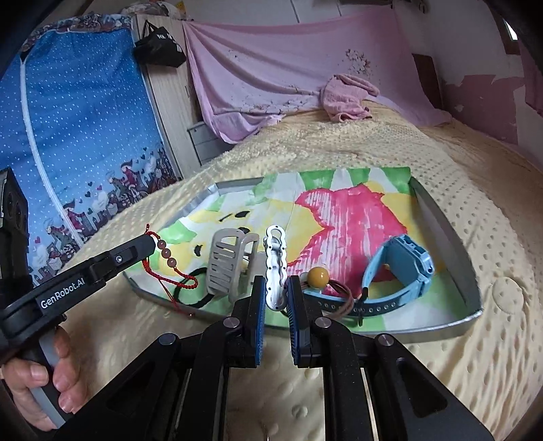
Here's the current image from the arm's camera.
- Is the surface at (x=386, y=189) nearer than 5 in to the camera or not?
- nope
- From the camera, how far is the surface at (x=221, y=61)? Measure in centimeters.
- Looks like 115.7 cm.
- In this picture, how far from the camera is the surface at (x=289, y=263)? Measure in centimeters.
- Depth: 21.3 cm.
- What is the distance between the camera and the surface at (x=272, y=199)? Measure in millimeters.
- It's roughly 329 mm from the lens.
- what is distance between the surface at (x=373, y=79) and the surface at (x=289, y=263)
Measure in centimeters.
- I get 153.9 cm.
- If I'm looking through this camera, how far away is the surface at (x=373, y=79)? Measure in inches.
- Depth: 41.7 in.
